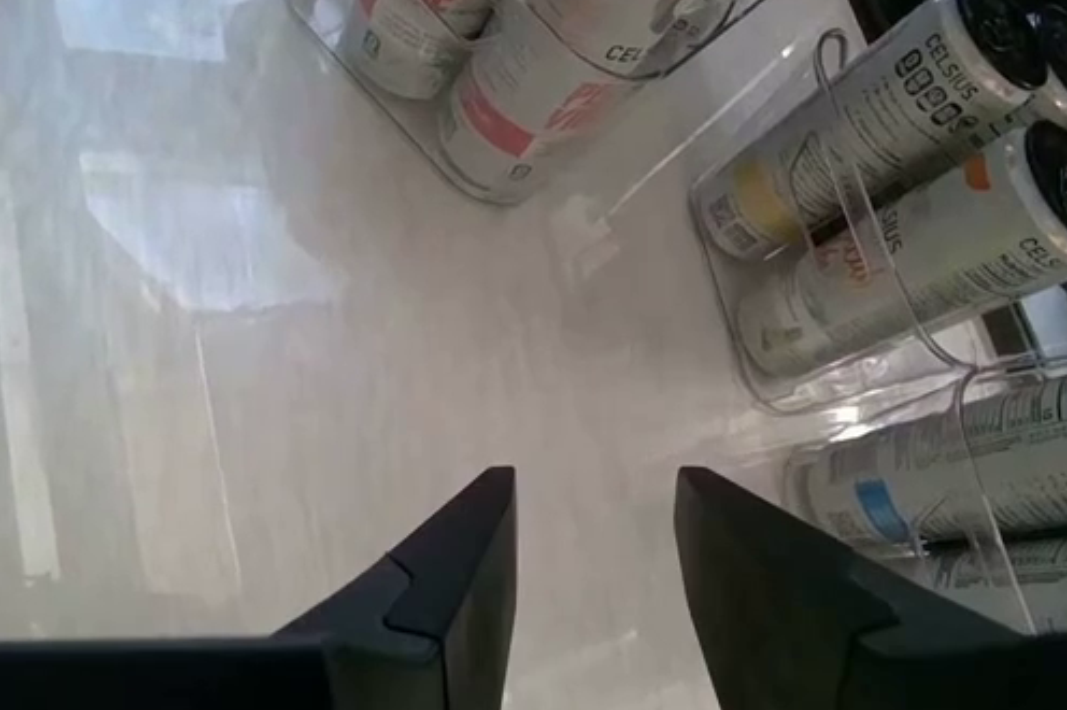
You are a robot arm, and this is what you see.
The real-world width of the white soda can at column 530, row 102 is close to 0.052 m.
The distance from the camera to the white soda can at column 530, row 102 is 0.264 m.
